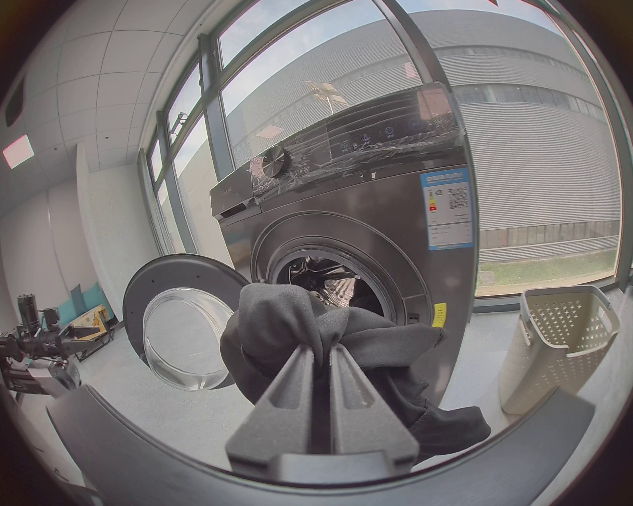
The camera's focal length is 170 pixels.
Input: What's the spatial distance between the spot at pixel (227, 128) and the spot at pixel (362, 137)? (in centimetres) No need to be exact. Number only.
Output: 158
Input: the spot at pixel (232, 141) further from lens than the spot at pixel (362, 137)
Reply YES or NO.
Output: YES
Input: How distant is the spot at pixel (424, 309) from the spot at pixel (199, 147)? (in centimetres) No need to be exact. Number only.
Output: 223
